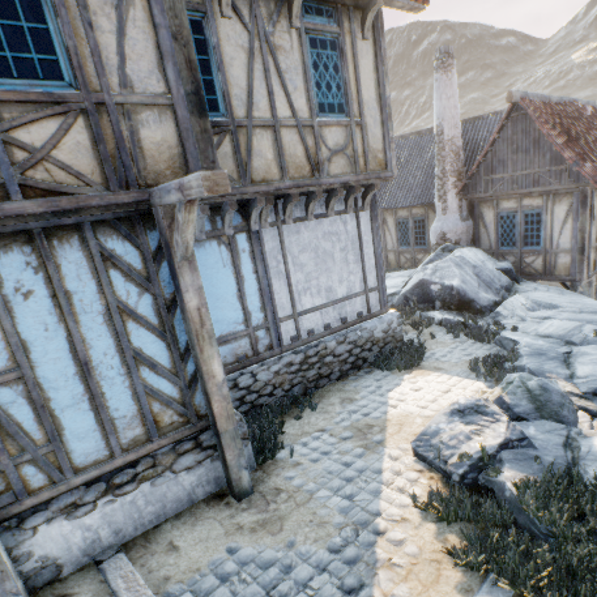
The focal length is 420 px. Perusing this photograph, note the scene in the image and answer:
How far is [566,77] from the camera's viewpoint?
7409 cm

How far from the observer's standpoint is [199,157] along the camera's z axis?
5383mm

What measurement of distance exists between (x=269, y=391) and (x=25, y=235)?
15.3ft

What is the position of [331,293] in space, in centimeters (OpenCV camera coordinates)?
(73, -8, 893)

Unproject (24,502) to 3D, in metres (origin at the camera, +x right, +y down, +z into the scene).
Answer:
(-2.96, 2.24, 4.73)

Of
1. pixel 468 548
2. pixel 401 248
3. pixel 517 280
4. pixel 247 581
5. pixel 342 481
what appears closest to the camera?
pixel 468 548

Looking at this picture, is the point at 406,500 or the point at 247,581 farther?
the point at 406,500

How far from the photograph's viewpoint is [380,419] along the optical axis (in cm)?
703

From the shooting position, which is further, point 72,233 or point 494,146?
point 494,146

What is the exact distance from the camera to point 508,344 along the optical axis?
29.0ft

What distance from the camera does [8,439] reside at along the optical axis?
15.3 feet

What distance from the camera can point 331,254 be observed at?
348 inches

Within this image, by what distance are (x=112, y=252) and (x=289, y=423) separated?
164 inches

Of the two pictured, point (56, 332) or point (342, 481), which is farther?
point (342, 481)

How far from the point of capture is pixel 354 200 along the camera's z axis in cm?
905

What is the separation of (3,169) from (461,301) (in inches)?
404

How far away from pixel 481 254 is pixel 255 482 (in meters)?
11.4

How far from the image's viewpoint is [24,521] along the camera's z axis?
4.75m

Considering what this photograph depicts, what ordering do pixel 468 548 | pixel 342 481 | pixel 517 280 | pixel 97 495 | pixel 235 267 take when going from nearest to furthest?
pixel 468 548
pixel 97 495
pixel 342 481
pixel 235 267
pixel 517 280

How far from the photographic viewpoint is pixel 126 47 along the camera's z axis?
488cm

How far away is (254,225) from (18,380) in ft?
14.1

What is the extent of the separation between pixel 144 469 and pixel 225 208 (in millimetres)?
4149

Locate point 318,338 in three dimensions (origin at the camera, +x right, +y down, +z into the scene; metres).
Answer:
(0.44, 0.88, 8.77)
